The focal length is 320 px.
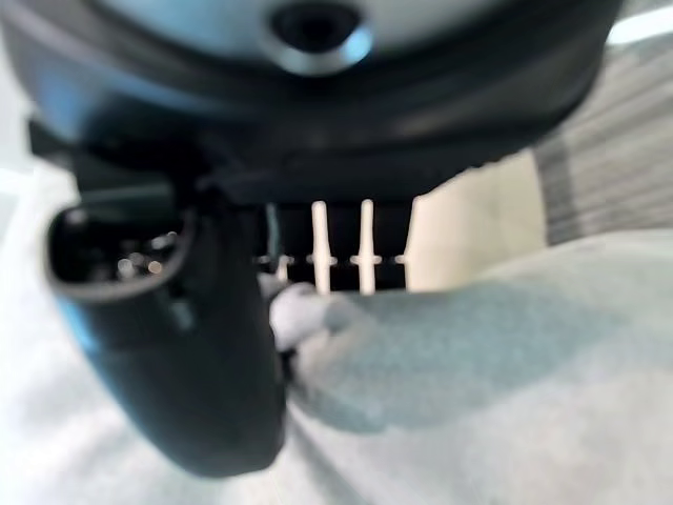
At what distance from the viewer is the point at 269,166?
0.063m

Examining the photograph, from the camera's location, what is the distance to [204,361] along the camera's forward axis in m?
0.074

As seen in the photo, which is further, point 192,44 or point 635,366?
point 635,366

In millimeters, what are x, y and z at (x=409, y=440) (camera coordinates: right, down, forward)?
(28, 68, 121)

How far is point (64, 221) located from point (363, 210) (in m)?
0.087

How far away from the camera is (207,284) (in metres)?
0.066

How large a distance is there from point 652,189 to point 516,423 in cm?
65.7

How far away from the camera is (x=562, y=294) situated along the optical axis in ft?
0.407

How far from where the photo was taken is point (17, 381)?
13.7 cm

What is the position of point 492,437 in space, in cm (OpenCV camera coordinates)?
(5.8, 6.4, 11.7)

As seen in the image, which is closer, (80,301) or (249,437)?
(80,301)

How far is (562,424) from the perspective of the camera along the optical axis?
11.5 centimetres

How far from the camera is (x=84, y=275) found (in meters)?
0.061

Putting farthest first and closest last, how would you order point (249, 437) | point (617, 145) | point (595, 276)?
1. point (617, 145)
2. point (595, 276)
3. point (249, 437)

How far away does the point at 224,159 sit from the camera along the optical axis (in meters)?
0.061

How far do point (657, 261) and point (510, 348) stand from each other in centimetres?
6.7

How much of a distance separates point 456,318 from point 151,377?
105mm
